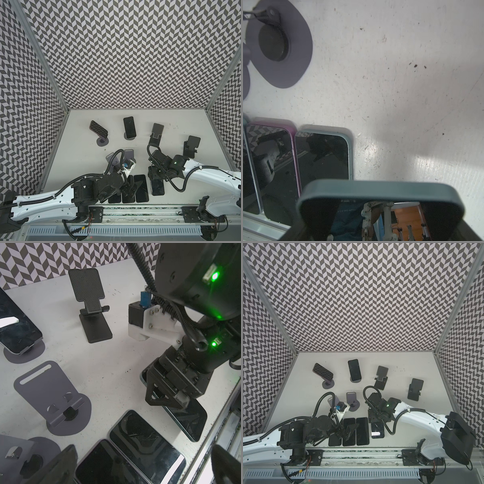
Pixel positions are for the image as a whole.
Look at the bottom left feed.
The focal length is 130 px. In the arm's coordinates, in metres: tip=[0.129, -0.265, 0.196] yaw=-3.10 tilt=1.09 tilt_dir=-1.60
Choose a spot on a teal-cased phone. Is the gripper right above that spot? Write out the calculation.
Teal-cased phone: at (190, 422)
Spot straight below the gripper: (123, 464)
Offset right in the picture ≈ 0.116 m
Offset up in the picture ≈ 0.060 m
Picture right, in the arm's axes = (cos(yaw), sin(yaw)) = (cos(-3.10), sin(-3.10)) = (-0.999, -0.042)
Picture up, in the arm's axes = (-sin(yaw), cos(yaw)) = (0.042, -0.999)
Move = offset right * picture right + offset up * picture up = 0.116 * (-0.999, -0.042) + 0.060 * (0.042, -0.999) = (-0.113, -0.065) m
New position = tip + move = (0.129, -0.265) + (-0.113, -0.065) = (0.016, -0.330) m
Length of the move = sqrt((-0.113)^2 + (-0.065)^2) = 0.130 m
Lined up (within 0.02 m)? 0.130 >= 0.02, so no
